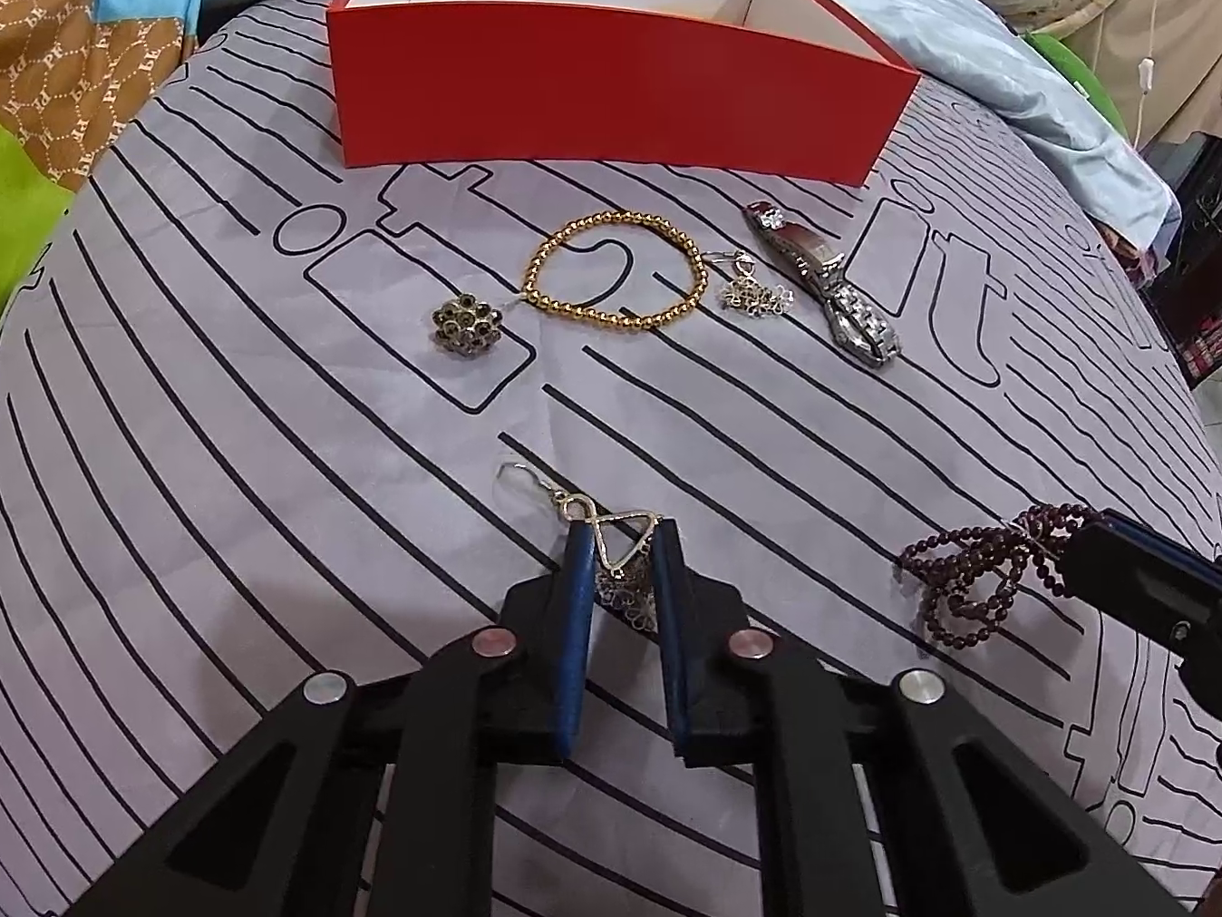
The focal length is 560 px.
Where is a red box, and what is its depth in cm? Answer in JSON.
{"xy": [604, 83], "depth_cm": 17.3}
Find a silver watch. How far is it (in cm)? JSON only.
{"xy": [826, 287], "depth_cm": 18.3}
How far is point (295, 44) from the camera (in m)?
0.229
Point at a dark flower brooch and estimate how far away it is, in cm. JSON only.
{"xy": [465, 326], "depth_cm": 14.3}
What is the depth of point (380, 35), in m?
0.139
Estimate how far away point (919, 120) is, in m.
0.303
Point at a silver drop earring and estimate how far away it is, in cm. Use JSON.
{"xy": [617, 564], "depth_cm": 12.7}
